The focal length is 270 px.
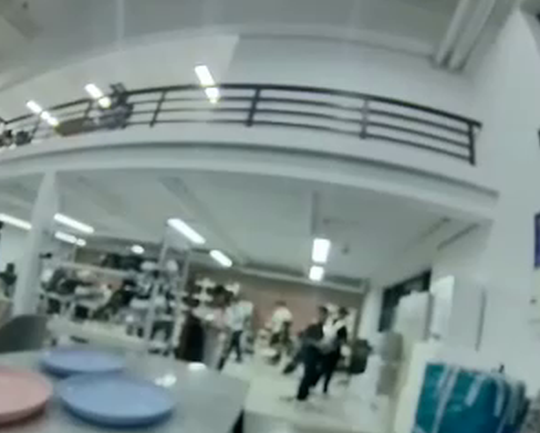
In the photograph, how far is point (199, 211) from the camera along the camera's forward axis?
15.375 ft

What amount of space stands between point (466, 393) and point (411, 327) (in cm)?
196.9

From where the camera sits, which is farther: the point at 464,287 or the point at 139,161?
the point at 139,161

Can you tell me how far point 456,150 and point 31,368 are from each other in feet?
12.952

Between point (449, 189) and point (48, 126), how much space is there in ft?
18.923

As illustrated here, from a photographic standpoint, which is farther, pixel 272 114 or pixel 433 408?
pixel 272 114

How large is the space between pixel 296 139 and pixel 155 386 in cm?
259.7

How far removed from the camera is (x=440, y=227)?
11.782ft

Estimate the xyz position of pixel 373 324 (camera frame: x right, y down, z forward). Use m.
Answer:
(2.276, 2.241, 5.411)

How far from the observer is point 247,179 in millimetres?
2989

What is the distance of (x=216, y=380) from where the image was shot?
0.795 metres

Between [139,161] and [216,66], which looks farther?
[216,66]

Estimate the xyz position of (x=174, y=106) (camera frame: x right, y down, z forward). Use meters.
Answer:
(-1.240, -1.495, 3.669)

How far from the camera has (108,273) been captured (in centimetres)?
274.6

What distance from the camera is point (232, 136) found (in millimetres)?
2919

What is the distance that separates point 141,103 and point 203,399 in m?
4.132

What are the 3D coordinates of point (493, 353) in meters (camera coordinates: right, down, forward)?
(2.015, 1.062, 1.812)

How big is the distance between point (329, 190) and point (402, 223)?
68.04 inches

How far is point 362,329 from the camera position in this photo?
5403mm

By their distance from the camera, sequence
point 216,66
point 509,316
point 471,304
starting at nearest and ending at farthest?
1. point 509,316
2. point 471,304
3. point 216,66

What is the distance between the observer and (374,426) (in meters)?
2.508

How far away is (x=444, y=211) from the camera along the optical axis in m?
2.570

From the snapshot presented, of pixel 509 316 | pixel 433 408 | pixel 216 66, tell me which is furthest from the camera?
pixel 216 66
